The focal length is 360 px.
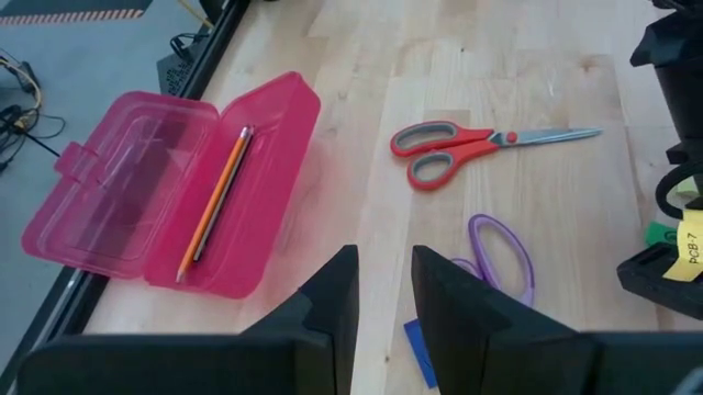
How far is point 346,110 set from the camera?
0.409 m

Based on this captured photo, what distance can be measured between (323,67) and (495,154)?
242mm

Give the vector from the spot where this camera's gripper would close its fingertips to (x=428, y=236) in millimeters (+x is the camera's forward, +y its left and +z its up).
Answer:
(209, -57, -13)

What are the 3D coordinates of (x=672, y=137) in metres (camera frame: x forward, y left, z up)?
(0.314, -0.284, 0.056)

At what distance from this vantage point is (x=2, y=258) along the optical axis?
5.120 ft

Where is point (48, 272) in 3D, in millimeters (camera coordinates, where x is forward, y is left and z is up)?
(1465, 1273, -300)

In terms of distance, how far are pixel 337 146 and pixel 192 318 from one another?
0.222 metres

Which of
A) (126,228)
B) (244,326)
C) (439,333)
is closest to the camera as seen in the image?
(439,333)

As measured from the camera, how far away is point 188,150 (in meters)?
0.419

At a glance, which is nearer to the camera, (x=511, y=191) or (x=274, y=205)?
(x=274, y=205)

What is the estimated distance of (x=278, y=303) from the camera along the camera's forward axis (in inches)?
12.54

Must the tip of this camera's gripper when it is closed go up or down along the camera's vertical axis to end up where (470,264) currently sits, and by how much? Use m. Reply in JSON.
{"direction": "down", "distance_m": 0.034}

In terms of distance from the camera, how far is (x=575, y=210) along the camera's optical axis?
0.301 meters

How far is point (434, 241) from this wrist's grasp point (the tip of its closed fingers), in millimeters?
214

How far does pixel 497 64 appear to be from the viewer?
15.57 inches

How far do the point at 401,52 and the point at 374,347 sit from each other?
0.339 m

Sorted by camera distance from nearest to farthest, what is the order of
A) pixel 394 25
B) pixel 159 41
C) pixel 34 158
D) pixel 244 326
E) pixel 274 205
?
1. pixel 274 205
2. pixel 244 326
3. pixel 394 25
4. pixel 34 158
5. pixel 159 41

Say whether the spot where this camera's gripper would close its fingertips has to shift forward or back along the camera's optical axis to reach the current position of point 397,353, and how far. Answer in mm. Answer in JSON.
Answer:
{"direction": "forward", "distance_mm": 169}

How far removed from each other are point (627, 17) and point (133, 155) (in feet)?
1.915

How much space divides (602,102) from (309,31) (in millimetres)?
368

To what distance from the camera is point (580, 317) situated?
0.263 metres

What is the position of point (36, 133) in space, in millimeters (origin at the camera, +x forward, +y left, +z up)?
(1910, 1724, 366)

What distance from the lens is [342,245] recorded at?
33.2 centimetres

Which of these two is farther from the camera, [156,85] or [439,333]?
[156,85]

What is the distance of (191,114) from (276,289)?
0.810ft

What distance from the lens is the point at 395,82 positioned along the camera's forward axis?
16.29 inches

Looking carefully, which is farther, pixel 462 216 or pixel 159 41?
pixel 159 41
